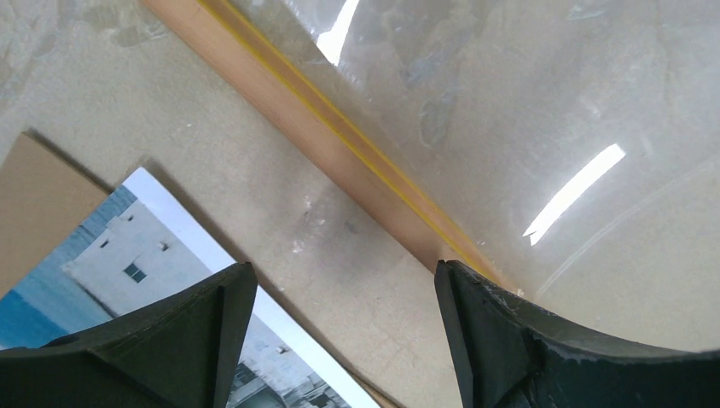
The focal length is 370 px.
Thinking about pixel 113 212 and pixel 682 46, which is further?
pixel 113 212

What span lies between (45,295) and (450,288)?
0.688 feet

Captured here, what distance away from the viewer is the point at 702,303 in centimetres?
17.8

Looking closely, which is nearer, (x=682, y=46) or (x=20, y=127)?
(x=682, y=46)

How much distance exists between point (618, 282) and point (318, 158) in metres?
0.158

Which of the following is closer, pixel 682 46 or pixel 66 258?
pixel 682 46

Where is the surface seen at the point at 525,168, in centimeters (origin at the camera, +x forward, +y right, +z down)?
(16.2, 7.4, -1.6)

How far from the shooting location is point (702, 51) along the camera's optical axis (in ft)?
0.468

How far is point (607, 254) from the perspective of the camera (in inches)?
6.80

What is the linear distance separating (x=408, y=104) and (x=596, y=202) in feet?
0.321

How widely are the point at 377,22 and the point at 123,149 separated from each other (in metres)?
0.126

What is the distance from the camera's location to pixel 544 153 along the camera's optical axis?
159mm

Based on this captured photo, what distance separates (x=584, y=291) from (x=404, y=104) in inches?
5.08

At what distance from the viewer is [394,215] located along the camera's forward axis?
0.171 m

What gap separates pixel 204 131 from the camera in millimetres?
162

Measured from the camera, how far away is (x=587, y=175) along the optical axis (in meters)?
0.161

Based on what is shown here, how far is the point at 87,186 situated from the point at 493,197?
19.0 cm

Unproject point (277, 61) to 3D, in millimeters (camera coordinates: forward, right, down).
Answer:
(153, -34, -59)

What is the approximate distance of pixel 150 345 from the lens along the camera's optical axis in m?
0.078

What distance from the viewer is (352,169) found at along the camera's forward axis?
16.5 cm

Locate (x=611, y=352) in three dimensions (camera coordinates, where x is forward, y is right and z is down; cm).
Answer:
(5.9, 4.2, 2.5)
